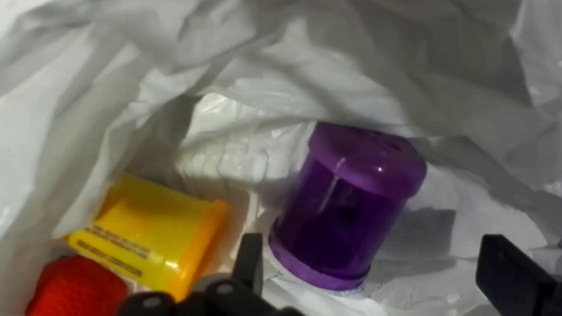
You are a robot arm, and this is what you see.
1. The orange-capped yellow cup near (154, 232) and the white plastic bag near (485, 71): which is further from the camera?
I think the orange-capped yellow cup.
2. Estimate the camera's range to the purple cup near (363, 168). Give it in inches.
Its depth is about 5.5 in.
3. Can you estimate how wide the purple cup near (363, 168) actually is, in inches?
Around 1.6 in, I'd say.
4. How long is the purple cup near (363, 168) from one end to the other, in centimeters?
6.3 cm, roughly.
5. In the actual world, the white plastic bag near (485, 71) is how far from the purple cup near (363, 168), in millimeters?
Roughly 56 mm.
